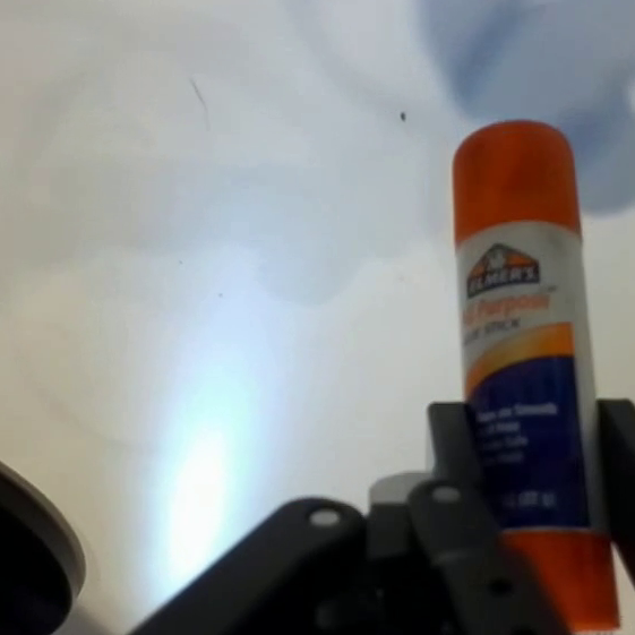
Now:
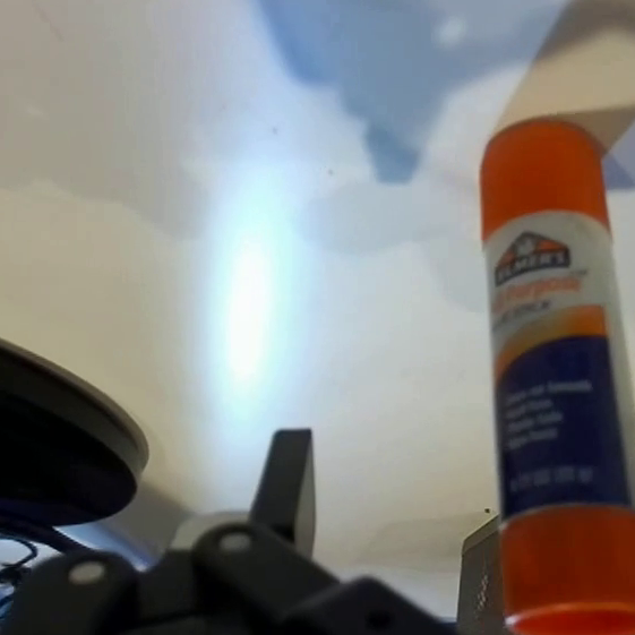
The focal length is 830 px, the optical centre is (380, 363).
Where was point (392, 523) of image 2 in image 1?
out of view
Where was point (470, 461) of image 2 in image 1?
hidden
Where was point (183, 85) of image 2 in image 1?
[131, 232]
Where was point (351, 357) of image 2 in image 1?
[260, 469]
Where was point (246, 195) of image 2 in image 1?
[173, 317]
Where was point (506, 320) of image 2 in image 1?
moved
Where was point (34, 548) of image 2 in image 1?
out of view
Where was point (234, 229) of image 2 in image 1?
[165, 346]
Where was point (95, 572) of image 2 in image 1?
on the gripper
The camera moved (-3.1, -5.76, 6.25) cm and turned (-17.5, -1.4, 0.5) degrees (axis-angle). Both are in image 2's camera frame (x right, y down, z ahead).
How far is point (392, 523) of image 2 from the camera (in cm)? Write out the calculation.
Match in image 1: out of view, so can't triangulate
Estimated depth ≈ 41.9 cm
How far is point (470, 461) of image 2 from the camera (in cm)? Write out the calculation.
Match in image 1: hidden, so can't triangulate
Estimated depth ≈ 34.8 cm
